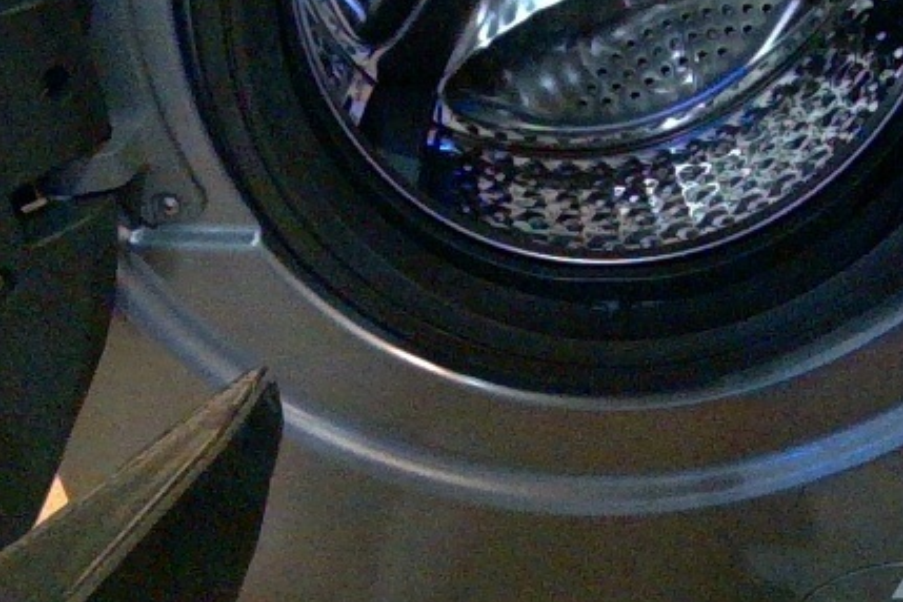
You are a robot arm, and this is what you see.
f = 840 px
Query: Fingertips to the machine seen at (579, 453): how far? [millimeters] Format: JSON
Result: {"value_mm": 370}
